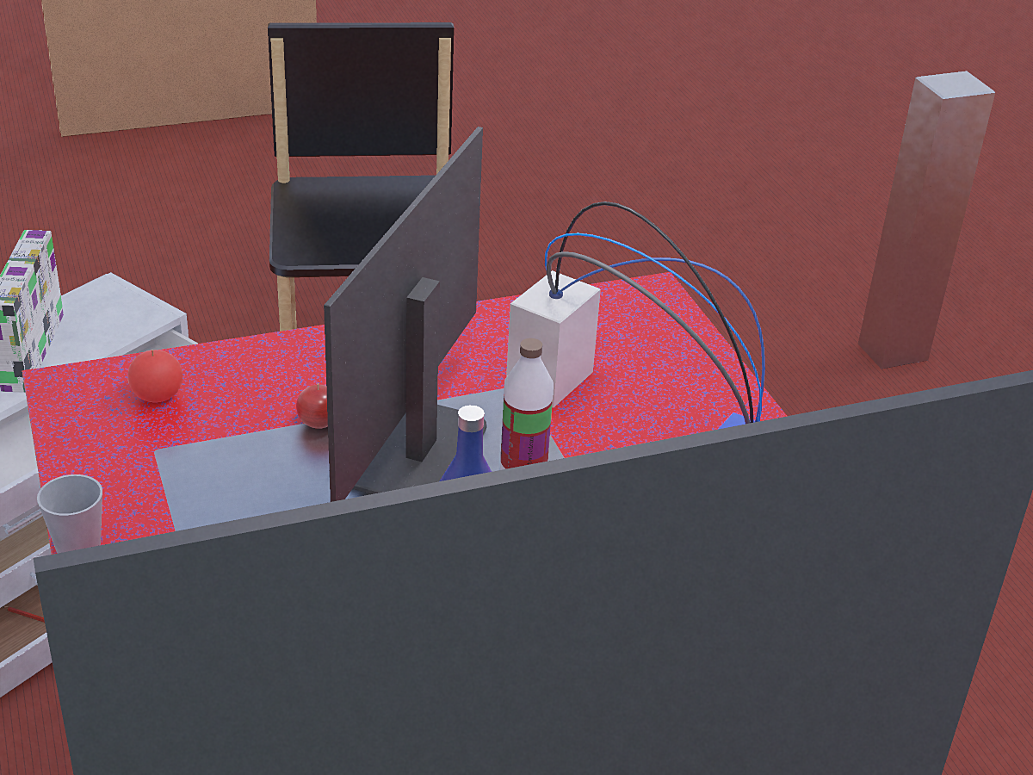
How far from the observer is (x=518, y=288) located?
415.0cm

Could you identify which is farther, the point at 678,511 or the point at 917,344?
the point at 917,344

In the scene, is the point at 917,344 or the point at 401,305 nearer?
the point at 401,305

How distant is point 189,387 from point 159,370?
3.41 inches

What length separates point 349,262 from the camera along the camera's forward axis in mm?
3341

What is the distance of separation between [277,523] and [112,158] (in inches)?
137.44

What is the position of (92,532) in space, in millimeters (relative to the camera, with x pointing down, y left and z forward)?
(187, 545, 1948)

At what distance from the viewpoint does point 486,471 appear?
5.912 ft

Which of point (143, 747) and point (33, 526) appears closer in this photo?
point (143, 747)

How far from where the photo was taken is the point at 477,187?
218.1 centimetres

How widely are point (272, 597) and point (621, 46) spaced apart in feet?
14.296

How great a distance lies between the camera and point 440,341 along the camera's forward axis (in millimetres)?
2184

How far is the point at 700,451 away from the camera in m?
1.541

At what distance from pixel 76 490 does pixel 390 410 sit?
423 mm

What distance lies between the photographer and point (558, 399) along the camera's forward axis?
2282 mm

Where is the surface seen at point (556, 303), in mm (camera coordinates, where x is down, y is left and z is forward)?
(-123, -59, 2228)

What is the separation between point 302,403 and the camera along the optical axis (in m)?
2.182

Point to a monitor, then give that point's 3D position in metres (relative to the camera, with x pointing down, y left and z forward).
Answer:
(404, 337), at (-0.066, 0.150, 2.027)
